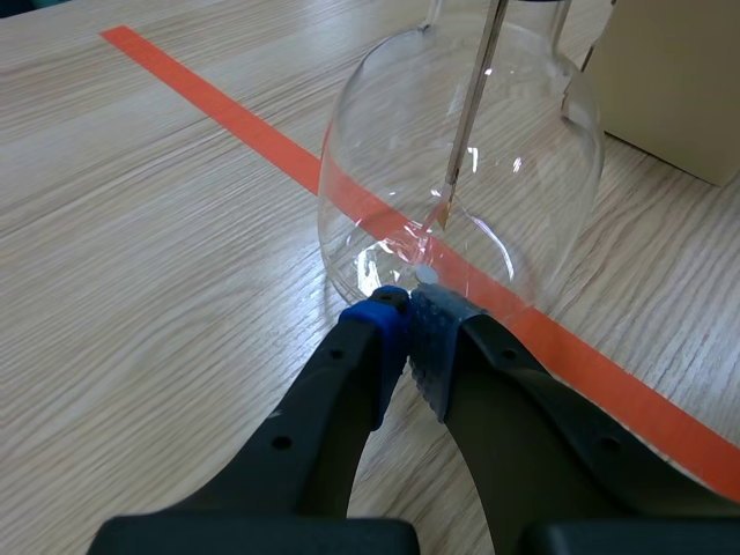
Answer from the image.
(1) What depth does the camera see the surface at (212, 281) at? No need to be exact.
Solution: That's 19 centimeters.
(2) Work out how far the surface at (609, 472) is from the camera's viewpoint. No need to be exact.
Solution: 6 centimeters.
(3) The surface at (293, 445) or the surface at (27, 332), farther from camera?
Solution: The surface at (27, 332) sits farther back.
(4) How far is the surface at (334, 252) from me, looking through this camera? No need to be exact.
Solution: Roughly 19 centimeters from the viewpoint.
